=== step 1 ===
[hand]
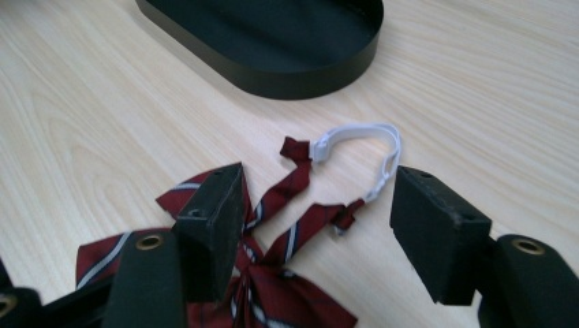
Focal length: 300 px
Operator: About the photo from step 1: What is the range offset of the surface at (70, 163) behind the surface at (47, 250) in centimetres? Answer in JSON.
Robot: {"value_cm": 3.4}
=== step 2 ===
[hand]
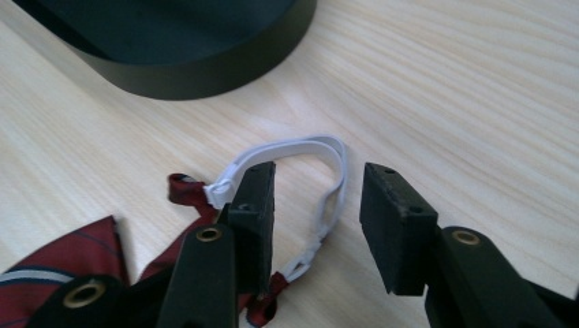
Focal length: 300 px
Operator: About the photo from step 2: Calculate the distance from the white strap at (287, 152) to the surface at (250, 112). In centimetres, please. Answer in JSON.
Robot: {"value_cm": 3.1}
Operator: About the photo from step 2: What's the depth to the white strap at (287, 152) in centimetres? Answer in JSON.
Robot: {"value_cm": 14.3}
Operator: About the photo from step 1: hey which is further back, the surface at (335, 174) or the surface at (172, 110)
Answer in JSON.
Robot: {"value": "surface at (172, 110)"}
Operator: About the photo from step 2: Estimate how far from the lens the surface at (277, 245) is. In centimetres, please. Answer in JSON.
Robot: {"value_cm": 13.1}
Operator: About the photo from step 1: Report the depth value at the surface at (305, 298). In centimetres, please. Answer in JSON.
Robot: {"value_cm": 15.7}
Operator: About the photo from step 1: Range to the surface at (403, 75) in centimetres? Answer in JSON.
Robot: {"value_cm": 24.7}
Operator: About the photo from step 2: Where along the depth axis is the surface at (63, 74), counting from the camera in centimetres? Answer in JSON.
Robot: {"value_cm": 17.1}
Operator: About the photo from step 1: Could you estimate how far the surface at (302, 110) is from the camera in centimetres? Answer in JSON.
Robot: {"value_cm": 23.3}
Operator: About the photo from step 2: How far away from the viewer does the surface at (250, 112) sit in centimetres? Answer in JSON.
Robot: {"value_cm": 15.6}
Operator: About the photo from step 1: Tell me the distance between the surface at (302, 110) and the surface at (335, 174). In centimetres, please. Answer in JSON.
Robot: {"value_cm": 6.2}
